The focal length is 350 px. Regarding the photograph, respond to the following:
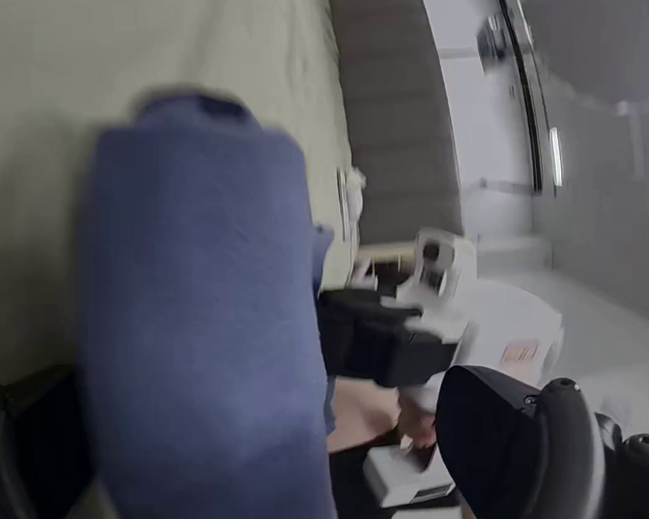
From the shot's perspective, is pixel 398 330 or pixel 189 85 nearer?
pixel 189 85

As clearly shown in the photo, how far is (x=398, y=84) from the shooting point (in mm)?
1040

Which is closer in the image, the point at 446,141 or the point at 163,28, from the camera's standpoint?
the point at 163,28

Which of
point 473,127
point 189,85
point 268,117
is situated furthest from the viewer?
point 473,127

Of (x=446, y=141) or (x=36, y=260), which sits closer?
(x=36, y=260)

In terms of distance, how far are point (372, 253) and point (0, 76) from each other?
1132mm

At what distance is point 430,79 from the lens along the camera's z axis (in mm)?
1026

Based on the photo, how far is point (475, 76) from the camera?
5808 millimetres

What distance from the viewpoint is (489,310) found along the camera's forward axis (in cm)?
21.9

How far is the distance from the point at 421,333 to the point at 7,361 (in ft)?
0.636

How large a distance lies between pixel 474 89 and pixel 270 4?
272.30 inches

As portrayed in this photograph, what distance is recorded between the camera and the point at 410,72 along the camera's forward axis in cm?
102.8

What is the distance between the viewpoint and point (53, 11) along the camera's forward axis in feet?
0.205

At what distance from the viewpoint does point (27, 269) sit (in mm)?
66

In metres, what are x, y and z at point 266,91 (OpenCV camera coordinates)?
(-0.047, -0.144, 0.276)

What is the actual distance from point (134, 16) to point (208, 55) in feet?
0.227

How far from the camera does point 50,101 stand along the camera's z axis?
6.9 cm

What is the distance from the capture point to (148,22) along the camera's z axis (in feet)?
0.359

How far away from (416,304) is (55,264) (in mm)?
209

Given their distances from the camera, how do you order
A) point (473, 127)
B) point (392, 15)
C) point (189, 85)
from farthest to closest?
point (473, 127) > point (392, 15) > point (189, 85)

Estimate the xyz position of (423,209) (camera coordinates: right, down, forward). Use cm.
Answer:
(32.1, -15.4, 110.8)

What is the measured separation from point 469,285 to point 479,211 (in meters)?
6.760

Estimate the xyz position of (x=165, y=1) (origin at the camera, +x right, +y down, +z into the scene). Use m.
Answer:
(-0.070, -0.117, 0.120)
